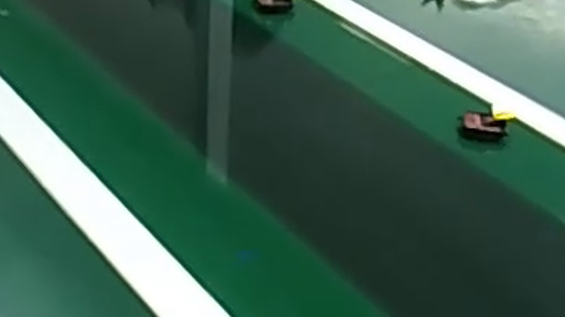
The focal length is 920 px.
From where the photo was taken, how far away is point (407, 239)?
784 millimetres

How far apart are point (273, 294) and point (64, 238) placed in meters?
0.162

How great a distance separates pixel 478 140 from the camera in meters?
0.869

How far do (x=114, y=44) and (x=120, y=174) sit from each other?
5.889 feet

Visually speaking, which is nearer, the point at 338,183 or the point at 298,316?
the point at 298,316

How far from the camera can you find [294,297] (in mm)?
629

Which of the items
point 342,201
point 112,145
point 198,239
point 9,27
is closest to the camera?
point 198,239

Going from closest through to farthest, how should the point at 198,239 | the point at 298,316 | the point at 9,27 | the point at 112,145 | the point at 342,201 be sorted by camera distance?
the point at 298,316, the point at 198,239, the point at 112,145, the point at 342,201, the point at 9,27

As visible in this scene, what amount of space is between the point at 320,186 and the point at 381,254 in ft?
0.428

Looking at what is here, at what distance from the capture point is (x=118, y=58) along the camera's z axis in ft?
7.780

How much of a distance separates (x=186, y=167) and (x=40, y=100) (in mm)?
159

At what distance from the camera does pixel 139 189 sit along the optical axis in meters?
0.744

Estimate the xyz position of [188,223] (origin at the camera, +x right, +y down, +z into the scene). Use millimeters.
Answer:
(-73, 50, 708)

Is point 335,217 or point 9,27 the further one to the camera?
point 9,27

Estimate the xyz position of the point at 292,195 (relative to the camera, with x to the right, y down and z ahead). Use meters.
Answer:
(0.011, 0.038, 0.934)

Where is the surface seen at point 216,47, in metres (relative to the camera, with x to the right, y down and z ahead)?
(-0.095, -0.159, 1.338)

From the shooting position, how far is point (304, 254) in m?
0.673

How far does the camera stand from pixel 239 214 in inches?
28.19

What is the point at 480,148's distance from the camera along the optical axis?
0.863m

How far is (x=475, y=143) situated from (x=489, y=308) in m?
0.240

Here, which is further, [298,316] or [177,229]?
[177,229]

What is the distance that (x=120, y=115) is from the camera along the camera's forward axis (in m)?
0.834

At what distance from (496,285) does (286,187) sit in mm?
322
